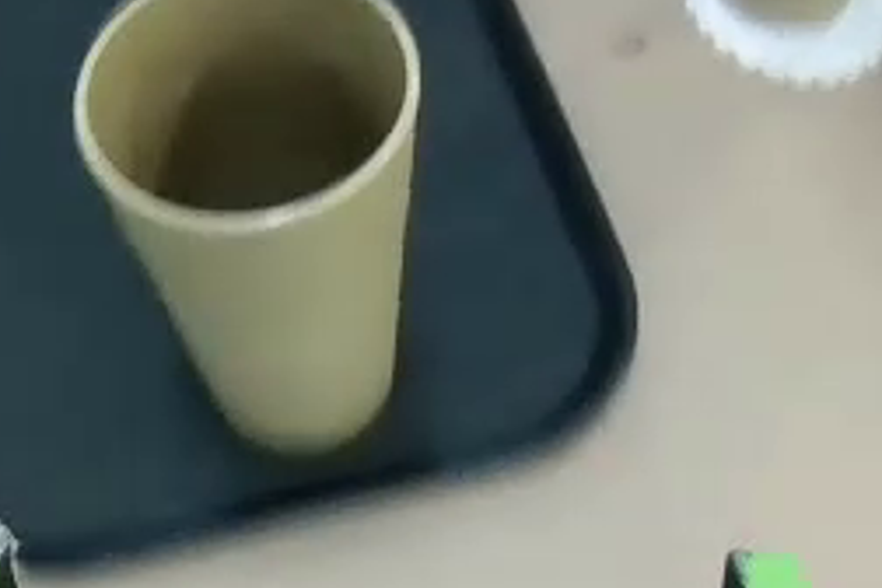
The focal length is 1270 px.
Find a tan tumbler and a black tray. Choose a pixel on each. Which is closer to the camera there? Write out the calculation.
Tan tumbler: pixel (246, 103), depth ≈ 37.4 cm
Black tray: pixel (61, 414), depth ≈ 44.4 cm
Depths: 37.4 < 44.4
Closer to the camera: tan tumbler
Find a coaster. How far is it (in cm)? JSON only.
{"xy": [813, 57], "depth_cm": 50.8}
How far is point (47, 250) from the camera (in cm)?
48.2
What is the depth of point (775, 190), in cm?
47.6
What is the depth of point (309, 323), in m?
0.34
